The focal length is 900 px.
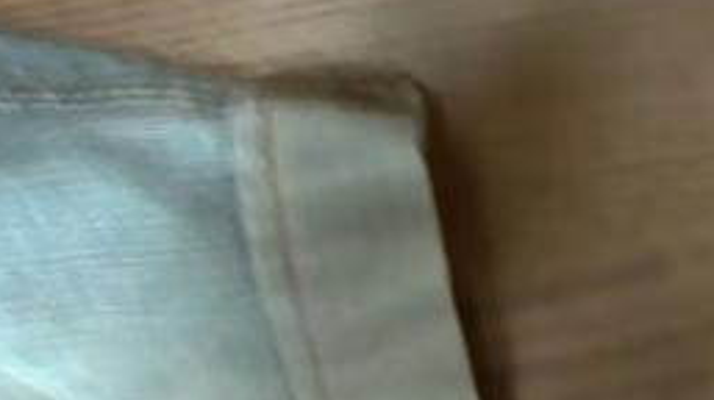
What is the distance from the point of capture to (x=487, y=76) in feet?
0.61

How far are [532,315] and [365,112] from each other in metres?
0.06

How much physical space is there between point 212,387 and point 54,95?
2.88 inches

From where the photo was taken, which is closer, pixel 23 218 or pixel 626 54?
pixel 626 54

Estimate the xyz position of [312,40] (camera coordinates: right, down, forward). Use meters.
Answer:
(-0.009, -0.033, 0.189)

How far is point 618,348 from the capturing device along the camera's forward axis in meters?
0.19

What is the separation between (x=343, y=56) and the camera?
0.621 feet

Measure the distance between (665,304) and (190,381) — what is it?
0.11 m

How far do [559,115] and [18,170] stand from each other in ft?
0.39

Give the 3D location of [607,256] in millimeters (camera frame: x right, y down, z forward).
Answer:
(54, 12, 191)

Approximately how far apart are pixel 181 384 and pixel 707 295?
0.391 ft

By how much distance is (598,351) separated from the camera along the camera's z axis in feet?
0.64

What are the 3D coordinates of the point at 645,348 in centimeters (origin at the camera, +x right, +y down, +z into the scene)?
(6.4, 3.3, 19.3)

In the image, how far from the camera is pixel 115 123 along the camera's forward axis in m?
0.20

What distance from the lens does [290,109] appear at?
0.19 metres

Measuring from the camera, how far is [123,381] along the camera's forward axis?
0.21 meters

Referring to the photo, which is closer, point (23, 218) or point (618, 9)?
point (618, 9)

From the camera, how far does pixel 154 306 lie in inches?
8.07

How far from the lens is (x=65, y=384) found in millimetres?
211

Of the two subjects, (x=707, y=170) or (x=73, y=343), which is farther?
(x=73, y=343)

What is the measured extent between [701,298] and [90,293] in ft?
0.44
